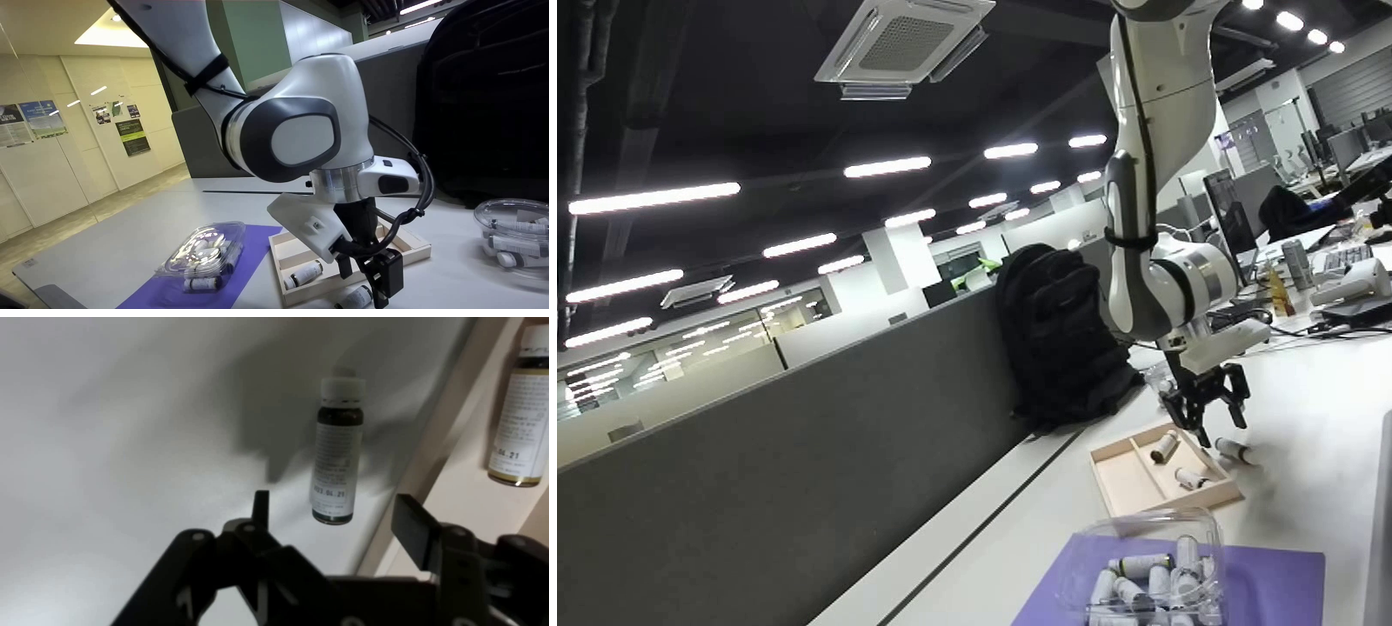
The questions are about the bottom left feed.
Q: What distance separates the surface at [58, 573] from the white table at [171, 459], in metres? No need to be exact. Answer in JSON.
A: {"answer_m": 0.12}
Q: I'd like the distance from the camera to the small white-labelled bottle at [336, 463]. Report lengths in metres. No need to be exact. Answer in JSON.
A: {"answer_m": 0.17}
Q: From the camera's point of view, is the surface at [173, 573] or the surface at [354, 417] farther away? Answer in JSON.
A: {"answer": "surface at [354, 417]"}
Q: Which has the larger distance to the camera, the surface at [238, 330] or the surface at [58, 573]? Answer in JSON.
A: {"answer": "surface at [58, 573]"}
Q: How far off is the white table at [171, 459] from whoever took this picture, in metres? No need to be exact. Answer in JSON.
A: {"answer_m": 0.19}
Q: What's the 3D distance the surface at [376, 451] to the surface at [173, 573], in metres? No need to be exact. Answer in JSON.
A: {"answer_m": 0.14}
Q: Distance between the surface at [115, 360] and the surface at [354, 417] please
Report lengths in metres. No need to be exact. Answer in JSON.
A: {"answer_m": 0.13}
Q: Tell me the distance from the viewpoint to the surface at [115, 360]. Report lengths in metres. No need to be exact. Answer in JSON.
A: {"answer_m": 0.17}
